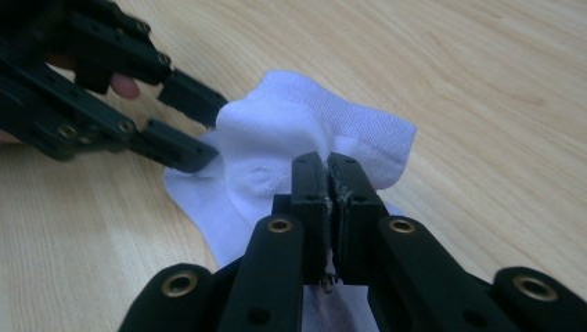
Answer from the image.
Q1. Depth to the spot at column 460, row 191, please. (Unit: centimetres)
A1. Around 17.0 centimetres.

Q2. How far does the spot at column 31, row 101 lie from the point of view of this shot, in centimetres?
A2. Maybe 11.8 centimetres.

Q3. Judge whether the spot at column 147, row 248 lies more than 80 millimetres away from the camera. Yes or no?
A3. yes

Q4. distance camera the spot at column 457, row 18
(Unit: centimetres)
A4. Close to 24.9 centimetres.

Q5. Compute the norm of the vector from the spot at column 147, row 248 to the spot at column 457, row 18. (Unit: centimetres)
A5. Close to 28.8 centimetres.

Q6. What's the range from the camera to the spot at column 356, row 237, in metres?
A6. About 0.077 metres from the camera.

